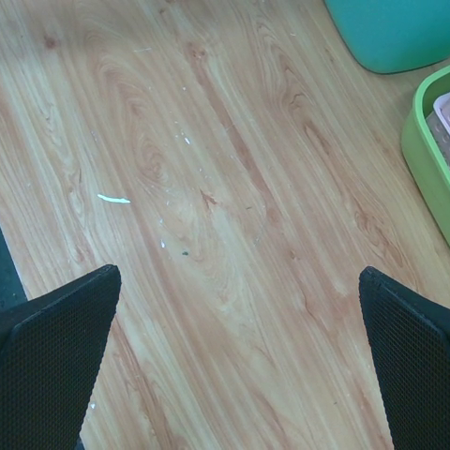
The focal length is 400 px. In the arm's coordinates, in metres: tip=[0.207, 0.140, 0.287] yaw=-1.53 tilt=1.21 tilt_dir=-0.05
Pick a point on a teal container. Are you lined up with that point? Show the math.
Teal container: at (402, 35)
Where the gripper would land, going straight down: (186, 330)
Error right in the image ≈ 0.228 m
Error up in the image ≈ 0.336 m
Image right, in the arm's axes = (cos(yaw), sin(yaw)) = (cos(-1.53), sin(-1.53)) = (0.041, -0.999)
Image up, in the arm's axes = (-sin(yaw), cos(yaw)) = (0.999, 0.041)
Move = error right * image right + error up * image up = 0.228 * (0.041, -0.999) + 0.336 * (0.999, 0.041) = (0.345, -0.214) m
Target = tip + move = (0.207, 0.140) + (0.345, -0.214) = (0.552, -0.074) m
Length of the move = sqrt(0.345^2 + (-0.214)^2) = 0.406 m
Lined up (within 0.02 m)? 0.406 >= 0.02, so no
